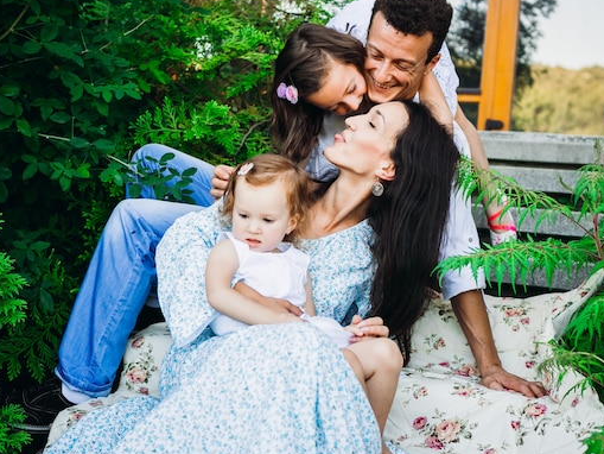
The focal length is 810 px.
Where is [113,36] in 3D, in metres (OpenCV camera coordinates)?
(-0.66, -0.67, 2.83)

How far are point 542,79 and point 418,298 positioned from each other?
11.6 feet

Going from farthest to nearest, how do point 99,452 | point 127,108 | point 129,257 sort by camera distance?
point 127,108 → point 129,257 → point 99,452

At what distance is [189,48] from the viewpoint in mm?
3435

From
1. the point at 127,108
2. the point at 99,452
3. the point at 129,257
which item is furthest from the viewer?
the point at 127,108

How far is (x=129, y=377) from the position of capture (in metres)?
2.83

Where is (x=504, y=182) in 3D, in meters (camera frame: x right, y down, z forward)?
(0.61, -0.13, 2.42)

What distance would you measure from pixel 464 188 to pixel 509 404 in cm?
70

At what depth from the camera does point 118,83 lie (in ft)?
9.02

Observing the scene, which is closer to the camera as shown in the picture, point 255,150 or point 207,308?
point 207,308

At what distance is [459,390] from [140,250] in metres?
1.18

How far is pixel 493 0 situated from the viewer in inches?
223

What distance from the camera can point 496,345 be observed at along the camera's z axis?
2.95 metres

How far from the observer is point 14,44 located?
2.57 m

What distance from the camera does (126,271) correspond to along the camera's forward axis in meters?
2.78

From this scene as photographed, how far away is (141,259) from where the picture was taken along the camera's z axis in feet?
9.17

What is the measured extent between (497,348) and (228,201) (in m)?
1.15

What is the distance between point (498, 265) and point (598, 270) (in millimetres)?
540

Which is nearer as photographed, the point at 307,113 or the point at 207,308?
the point at 207,308

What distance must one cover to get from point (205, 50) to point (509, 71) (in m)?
2.96

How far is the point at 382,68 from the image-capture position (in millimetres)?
2966

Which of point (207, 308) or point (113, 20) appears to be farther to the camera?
point (113, 20)

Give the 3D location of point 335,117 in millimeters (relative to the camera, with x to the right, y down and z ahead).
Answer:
(135, -447, 3288)
